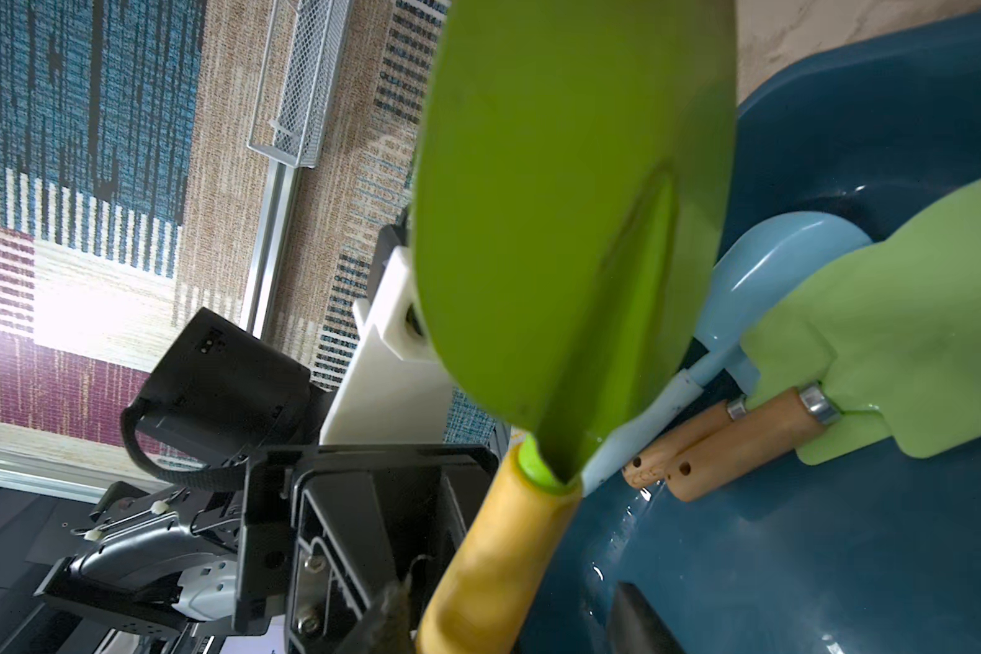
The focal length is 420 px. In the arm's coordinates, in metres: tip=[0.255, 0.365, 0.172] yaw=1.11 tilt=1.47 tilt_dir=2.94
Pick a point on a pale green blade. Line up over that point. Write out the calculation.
Pale green blade: pixel (952, 306)
Where the gripper would land: (511, 603)
Gap right in the picture ≈ 0.076 m
Gap up in the picture ≈ 0.088 m
Picture right, in the arm's axes = (cos(yaw), sin(yaw)) = (cos(1.11), sin(1.11)) = (0.445, 0.896)
Picture up, in the arm's axes = (-sin(yaw), cos(yaw)) = (-0.896, 0.445)
Move = gap right × picture right + gap up × picture up = 0.076 × (0.445, 0.896) + 0.088 × (-0.896, 0.445) = (-0.045, 0.107) m
New position = tip + move = (0.255, 0.365) + (-0.045, 0.107) = (0.210, 0.472) m
Length of the move = √((-0.045)² + 0.107²) = 0.116 m
Lined up already (within 0.02 m)? 0.116 ≥ 0.02, so no
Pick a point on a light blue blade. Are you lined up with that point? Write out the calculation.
Light blue blade: pixel (770, 265)
Where the gripper would land: (511, 603)
Gap right in the picture ≈ 0.043 m
Gap up in the picture ≈ 0.158 m
Picture right, in the arm's axes = (cos(yaw), sin(yaw)) = (cos(1.11), sin(1.11)) = (0.445, 0.896)
Picture up, in the arm's axes = (-sin(yaw), cos(yaw)) = (-0.896, 0.445)
Move = gap right × picture right + gap up × picture up = 0.043 × (0.445, 0.896) + 0.158 × (-0.896, 0.445) = (-0.122, 0.109) m
New position = tip + move = (0.255, 0.365) + (-0.122, 0.109) = (0.133, 0.474) m
Length of the move = √((-0.122)² + 0.109²) = 0.164 m
Lined up (within 0.02 m)? 0.164 ≥ 0.02, so no
